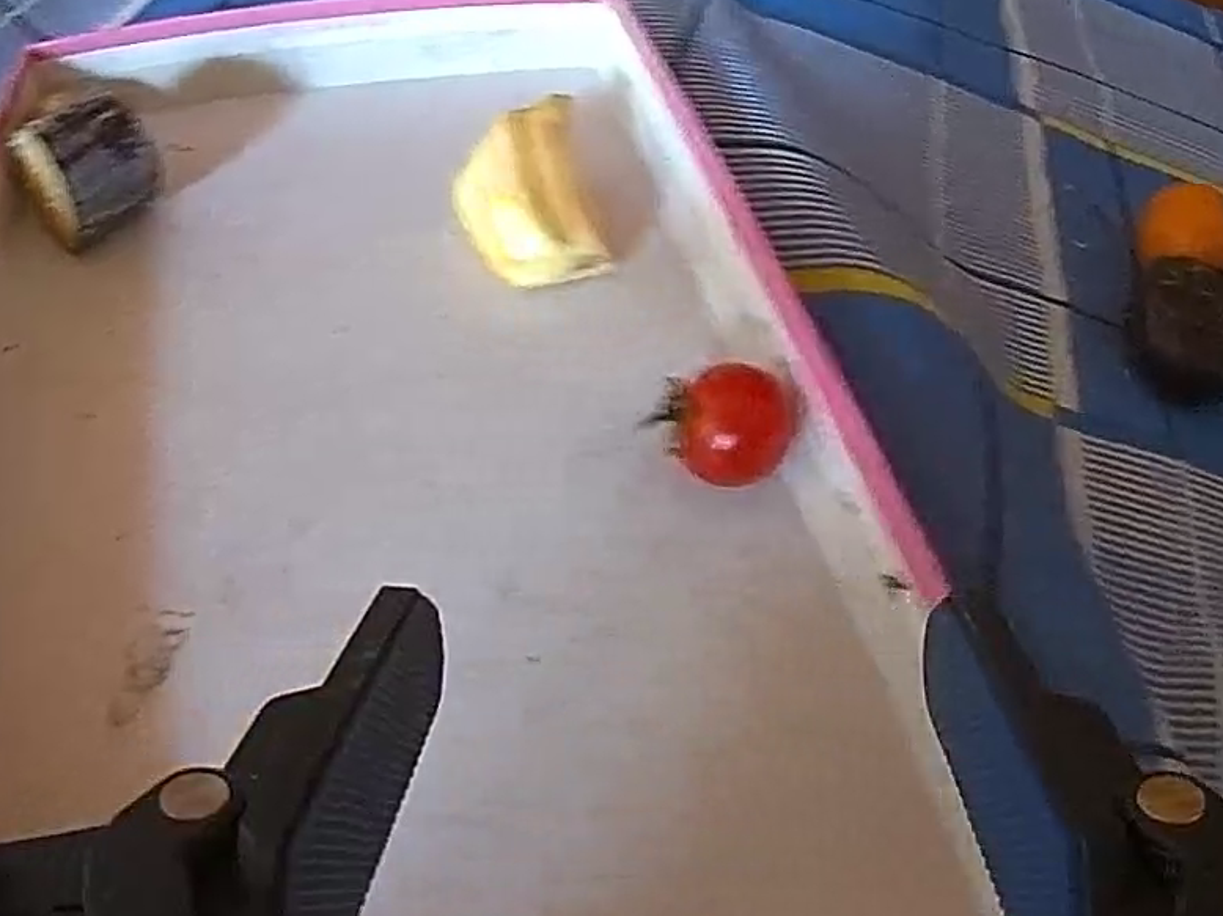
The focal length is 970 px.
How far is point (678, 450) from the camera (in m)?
0.198
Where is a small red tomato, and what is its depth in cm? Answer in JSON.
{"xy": [730, 420], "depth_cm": 19.4}
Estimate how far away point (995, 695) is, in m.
0.092
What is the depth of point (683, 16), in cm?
31.8
